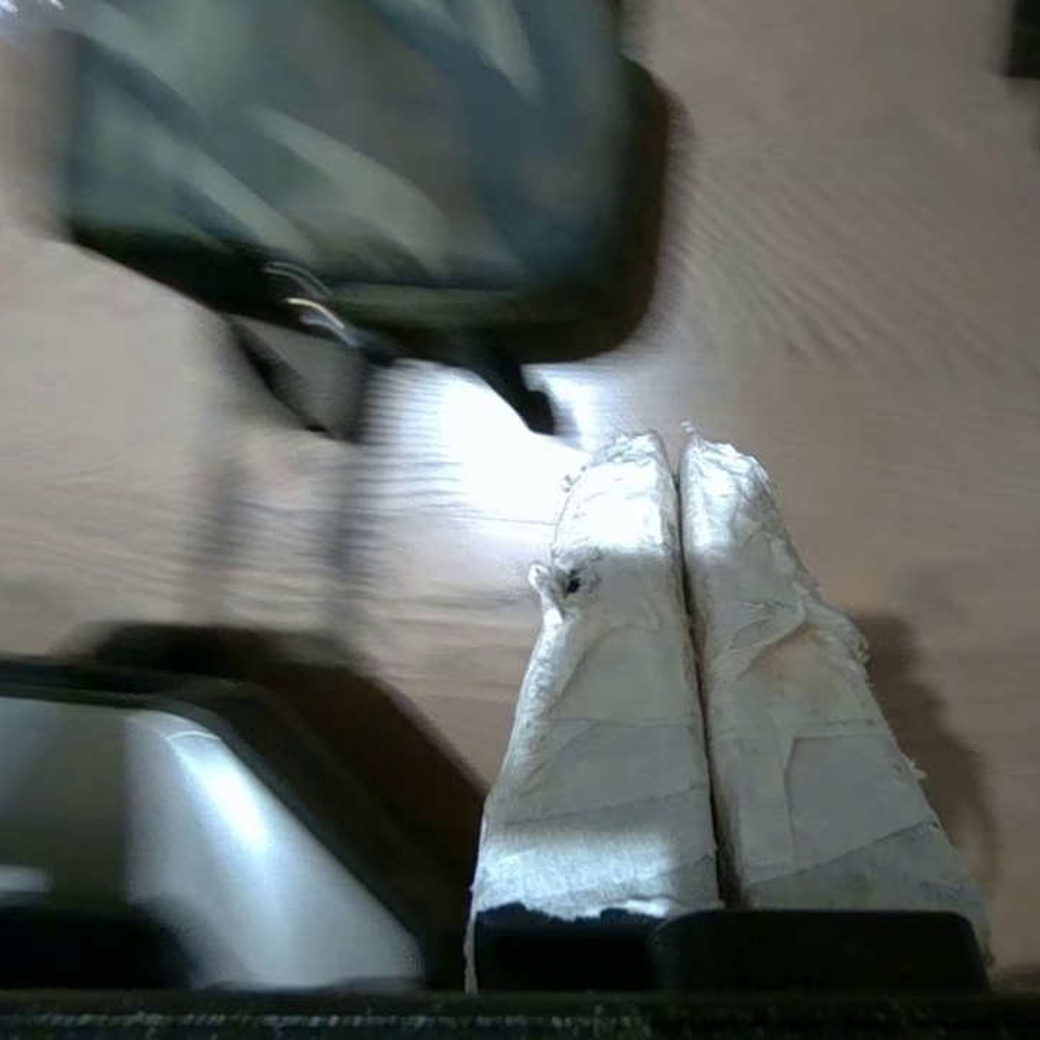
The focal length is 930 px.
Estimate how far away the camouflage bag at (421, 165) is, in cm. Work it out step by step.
Real span ≈ 30.0 cm
Opposite edges: (65, 165), (627, 165)
Span in pixels = 627 − 65 = 562 px
Depth = focal length × real span / span in pixels = 930 × 30.0 / 562 = 49.6 cm
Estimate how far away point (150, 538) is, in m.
0.677
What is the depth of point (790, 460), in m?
0.655
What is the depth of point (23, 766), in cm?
41.8
